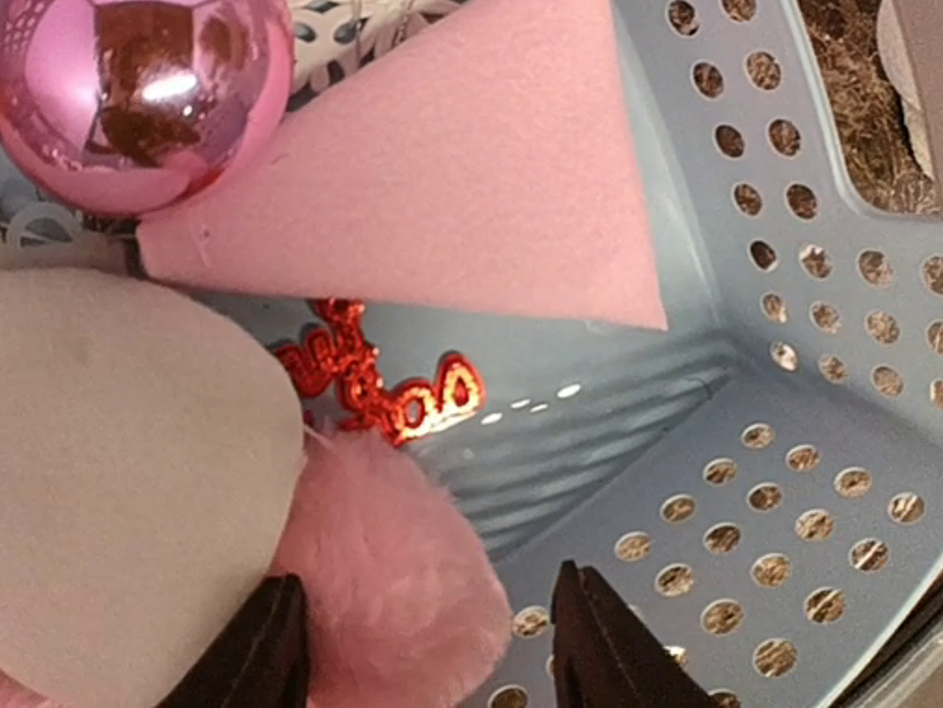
**Question:** To get the pink felt triangle at (x=463, y=176) sharp after focusing on the fluffy pink pom-pom at (x=409, y=610), would the focus have to move closer in?
(A) no
(B) yes
**Answer:** A

**Question:** If the two were slid sideways, each keeping its distance from the camera, until they overlapped in the picture, which of the fluffy pink pom-pom at (x=409, y=610) or the pink felt triangle at (x=463, y=176) would be partly hidden?
(A) the pink felt triangle
(B) the fluffy pink pom-pom
**Answer:** A

